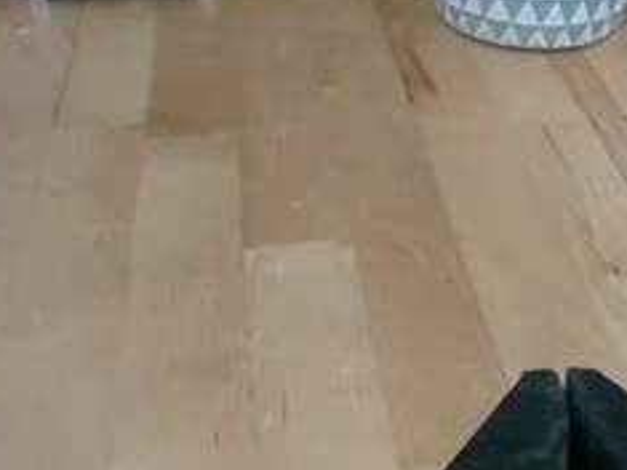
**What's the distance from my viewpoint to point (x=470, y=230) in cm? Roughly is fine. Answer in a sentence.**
The estimated depth of point (x=470, y=230) from the camera is 39 cm.

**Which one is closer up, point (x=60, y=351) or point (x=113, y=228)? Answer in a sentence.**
Looking at point (x=60, y=351) and point (x=113, y=228), the camera sits closer to point (x=60, y=351).

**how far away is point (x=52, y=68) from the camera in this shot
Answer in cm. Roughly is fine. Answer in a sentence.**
Seen from the camera, point (x=52, y=68) lies at a depth of 54 cm.

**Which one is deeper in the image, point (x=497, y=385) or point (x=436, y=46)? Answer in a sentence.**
Looking at point (x=436, y=46) and point (x=497, y=385), the one further back is point (x=436, y=46).

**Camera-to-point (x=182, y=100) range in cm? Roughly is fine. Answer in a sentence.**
From where the picture was taken, point (x=182, y=100) is about 50 cm away.

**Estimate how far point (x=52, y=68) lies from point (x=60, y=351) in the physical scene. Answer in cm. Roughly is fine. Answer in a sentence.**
Measured in 3D, the distance from point (x=60, y=351) to point (x=52, y=68) is 24 cm.

